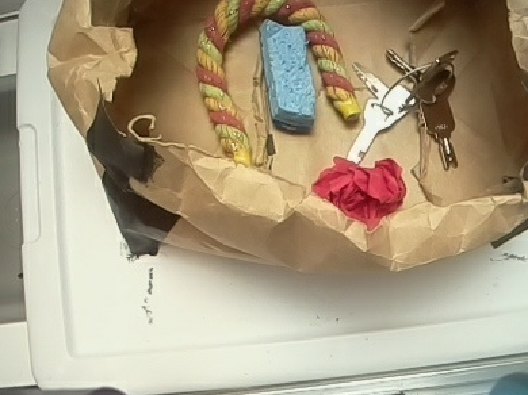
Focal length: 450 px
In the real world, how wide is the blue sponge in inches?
about 1.1 inches
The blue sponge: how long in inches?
about 2.7 inches
